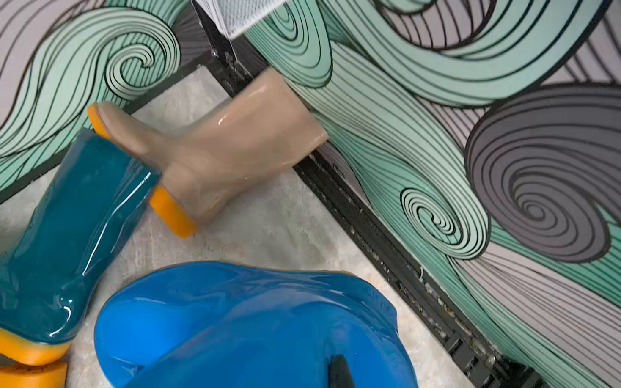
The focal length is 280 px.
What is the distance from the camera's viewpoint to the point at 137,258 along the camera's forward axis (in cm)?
45.2

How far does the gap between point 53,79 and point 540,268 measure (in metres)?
0.69

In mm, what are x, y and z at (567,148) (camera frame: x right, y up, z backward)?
(158, 26, -170)

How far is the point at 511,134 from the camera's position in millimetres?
198

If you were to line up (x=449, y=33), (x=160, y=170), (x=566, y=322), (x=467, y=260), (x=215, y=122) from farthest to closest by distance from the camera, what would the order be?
(x=215, y=122)
(x=160, y=170)
(x=467, y=260)
(x=566, y=322)
(x=449, y=33)

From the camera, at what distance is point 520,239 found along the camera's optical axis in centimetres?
25.3

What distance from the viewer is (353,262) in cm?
44.1

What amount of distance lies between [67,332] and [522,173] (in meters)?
0.55

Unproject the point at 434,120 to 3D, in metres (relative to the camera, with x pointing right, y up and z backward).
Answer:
(0.111, 0.060, -0.253)

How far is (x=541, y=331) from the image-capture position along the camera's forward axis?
311 mm

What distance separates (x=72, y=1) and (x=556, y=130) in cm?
58.1

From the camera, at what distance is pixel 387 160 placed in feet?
1.20

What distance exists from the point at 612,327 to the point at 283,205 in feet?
1.31

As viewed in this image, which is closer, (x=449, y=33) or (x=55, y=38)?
(x=449, y=33)

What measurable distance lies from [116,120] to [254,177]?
8.31 inches

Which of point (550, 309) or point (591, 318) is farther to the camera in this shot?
point (550, 309)

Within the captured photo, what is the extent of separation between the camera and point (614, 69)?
13.1 centimetres

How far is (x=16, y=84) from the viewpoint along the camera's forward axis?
444mm

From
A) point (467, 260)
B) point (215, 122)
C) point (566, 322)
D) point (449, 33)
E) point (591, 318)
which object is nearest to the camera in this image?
point (449, 33)

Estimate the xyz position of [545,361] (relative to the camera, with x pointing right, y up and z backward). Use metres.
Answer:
(0.297, -0.198, -0.339)

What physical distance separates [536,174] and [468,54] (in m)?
0.09

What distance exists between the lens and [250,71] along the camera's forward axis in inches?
22.02

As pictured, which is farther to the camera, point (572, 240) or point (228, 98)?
point (228, 98)
